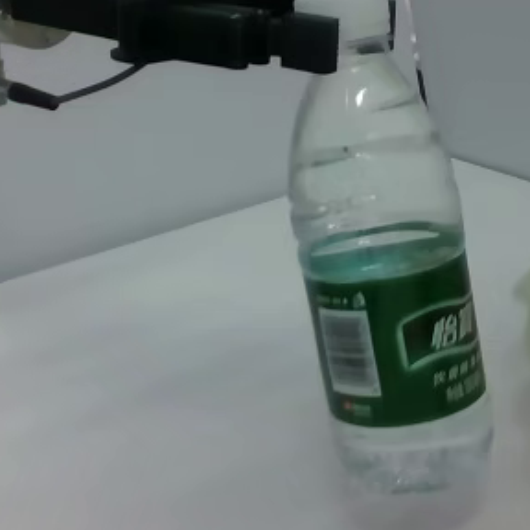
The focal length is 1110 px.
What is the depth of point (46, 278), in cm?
85.1
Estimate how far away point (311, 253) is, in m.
0.419
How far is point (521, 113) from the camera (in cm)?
84.2
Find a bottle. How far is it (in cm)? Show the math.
Pixel: (374, 192)
Edges: (299, 255), (462, 230)
Apparent size = √((462 − 299)² + (255 − 230)²) = 165 px
True size ≈ 6.3 cm
Depth = focal length × true size ÷ apparent size = 1110 × 6.3 ÷ 165 = 42.4 cm
